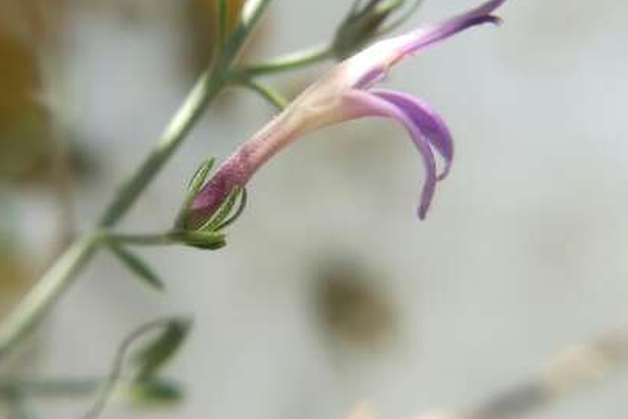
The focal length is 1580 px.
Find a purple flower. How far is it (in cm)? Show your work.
Position in the image: (346, 106)
Edges: (191, 205), (498, 19)
Apparent size = √((498 − 191)² + (205 − 19)²) = 359 px
Real size ≈ 1.6 cm
Depth = focal length × real size ÷ apparent size = 1580 × 1.6 ÷ 359 = 7.0 cm
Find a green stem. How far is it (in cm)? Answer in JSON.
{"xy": [284, 62], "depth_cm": 8.4}
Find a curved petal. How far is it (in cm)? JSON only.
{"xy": [414, 42], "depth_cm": 6.9}
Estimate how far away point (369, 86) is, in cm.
7.0
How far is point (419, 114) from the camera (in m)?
0.067
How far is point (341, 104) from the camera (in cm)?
7.0
